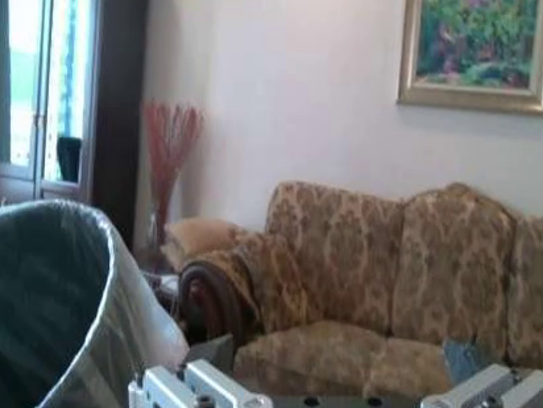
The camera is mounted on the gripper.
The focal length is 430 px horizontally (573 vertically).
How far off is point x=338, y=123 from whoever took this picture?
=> 2.62 metres from the camera.
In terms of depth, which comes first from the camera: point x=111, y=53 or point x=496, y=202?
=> Looks like point x=496, y=202.
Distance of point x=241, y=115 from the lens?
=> Somewhere near 2.88 metres.
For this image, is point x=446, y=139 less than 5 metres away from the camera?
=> Yes.
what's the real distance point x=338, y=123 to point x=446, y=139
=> I'd say 0.64 metres.
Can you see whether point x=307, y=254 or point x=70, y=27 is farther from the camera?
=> I'd go with point x=70, y=27.
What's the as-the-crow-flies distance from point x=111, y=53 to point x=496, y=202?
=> About 2.46 metres, straight-line.
